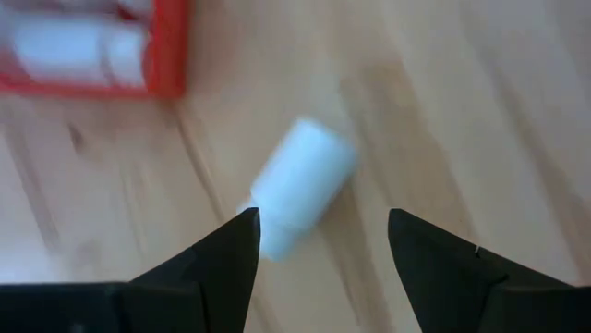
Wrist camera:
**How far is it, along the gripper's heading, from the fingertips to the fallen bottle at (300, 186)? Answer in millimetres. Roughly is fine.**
51

